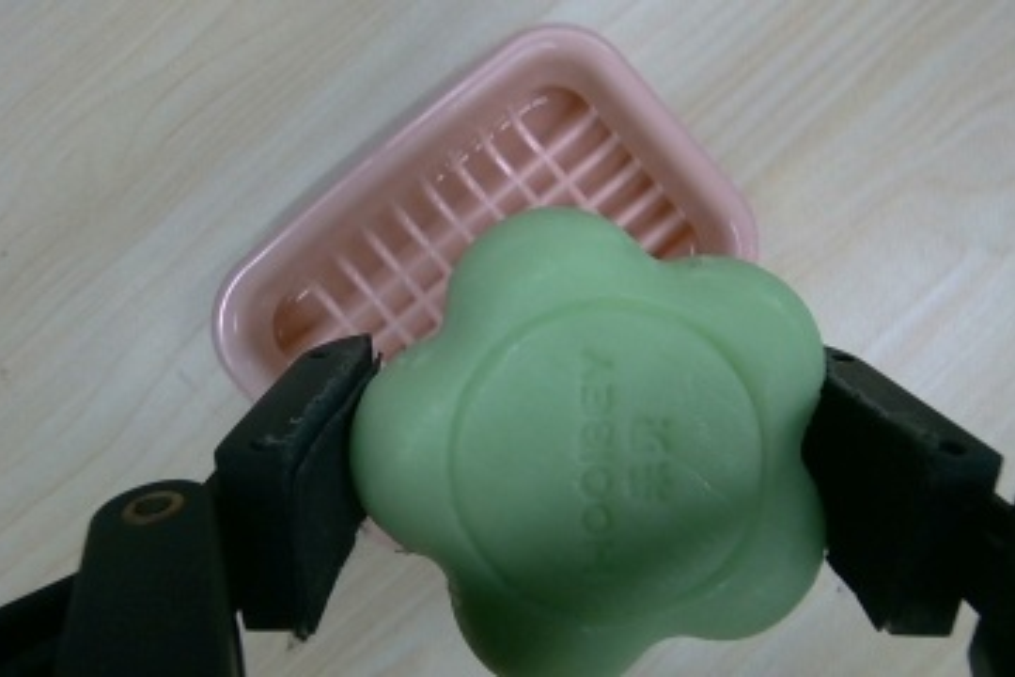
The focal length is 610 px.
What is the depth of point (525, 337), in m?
0.07
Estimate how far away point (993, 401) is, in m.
0.18
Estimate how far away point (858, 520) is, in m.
0.08
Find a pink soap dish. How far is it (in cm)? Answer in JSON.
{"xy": [551, 131], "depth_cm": 16.5}
